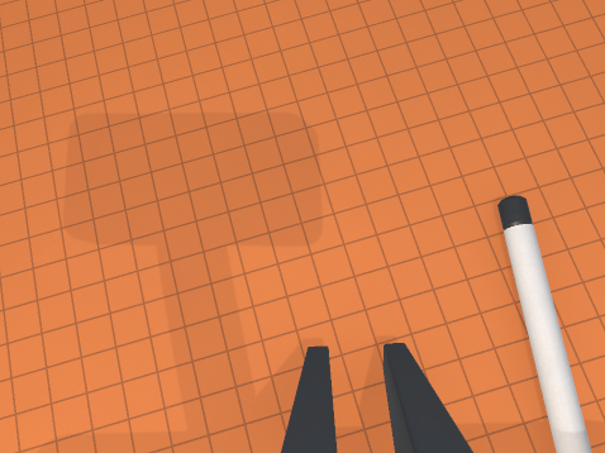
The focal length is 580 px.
the pen at (546, 338) camera depth ... 145 mm
depth at the spot at (24, 230) ... 172 mm
depth at the spot at (489, 115) ... 174 mm
the spot at (503, 272) camera distance ... 159 mm
larger camera distance the spot at (539, 184) or the spot at (260, 9) ... the spot at (260, 9)
the spot at (489, 115) ↔ the pen at (546, 338) distance ... 68 mm
estimated 3D distance, the spot at (98, 91) to the spot at (260, 9) ... 59 mm
